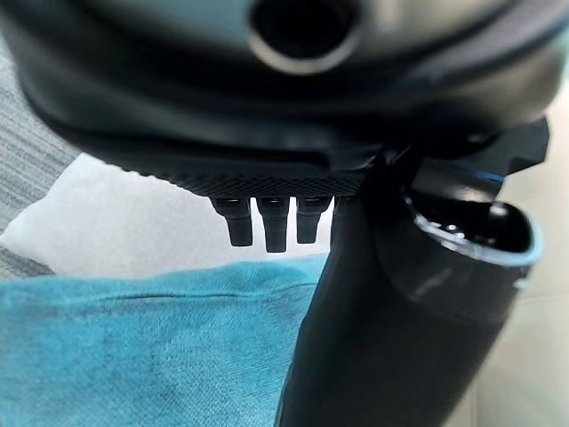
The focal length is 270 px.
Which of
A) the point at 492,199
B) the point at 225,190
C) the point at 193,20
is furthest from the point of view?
the point at 225,190

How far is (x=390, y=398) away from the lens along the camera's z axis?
0.219 feet

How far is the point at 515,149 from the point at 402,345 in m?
0.055

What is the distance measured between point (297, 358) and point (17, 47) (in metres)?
0.097

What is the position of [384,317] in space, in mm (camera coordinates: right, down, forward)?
(20, 22, 63)

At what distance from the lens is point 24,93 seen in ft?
0.197

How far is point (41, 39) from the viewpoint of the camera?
4.5 centimetres

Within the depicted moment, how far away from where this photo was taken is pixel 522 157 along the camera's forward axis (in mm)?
68

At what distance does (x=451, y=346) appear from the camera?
60 millimetres

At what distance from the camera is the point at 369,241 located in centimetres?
6.4

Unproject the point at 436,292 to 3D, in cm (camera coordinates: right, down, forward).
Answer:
(2.9, 1.4, 5.7)

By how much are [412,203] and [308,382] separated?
0.189ft

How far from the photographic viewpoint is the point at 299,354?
0.084 m

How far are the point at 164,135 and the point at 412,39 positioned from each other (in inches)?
2.09

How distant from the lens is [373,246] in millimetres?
63

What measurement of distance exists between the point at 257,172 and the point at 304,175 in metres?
0.013

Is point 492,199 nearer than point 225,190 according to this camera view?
Yes

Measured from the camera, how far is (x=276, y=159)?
69 mm

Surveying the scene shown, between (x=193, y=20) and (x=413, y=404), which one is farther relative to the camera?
(x=413, y=404)

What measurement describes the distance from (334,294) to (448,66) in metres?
0.056

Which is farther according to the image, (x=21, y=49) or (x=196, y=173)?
(x=196, y=173)

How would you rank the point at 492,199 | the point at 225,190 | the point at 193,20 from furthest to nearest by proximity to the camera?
the point at 225,190 > the point at 492,199 > the point at 193,20

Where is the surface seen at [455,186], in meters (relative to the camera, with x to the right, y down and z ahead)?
(0.036, -0.009, 0.062)
